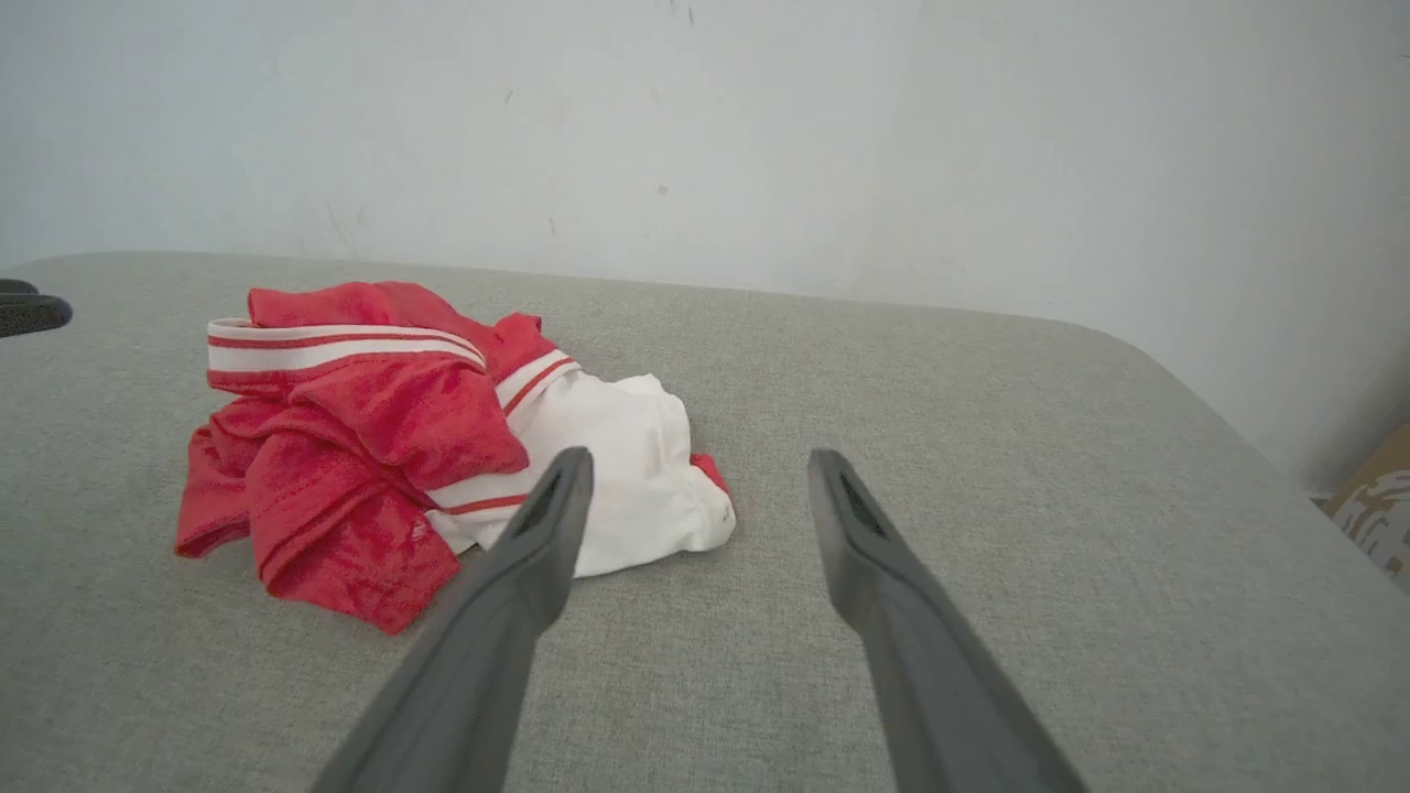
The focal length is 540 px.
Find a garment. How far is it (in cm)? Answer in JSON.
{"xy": [399, 422], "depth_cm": 18.8}
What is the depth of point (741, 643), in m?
0.197
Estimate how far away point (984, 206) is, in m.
0.537
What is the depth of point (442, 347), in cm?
21.0
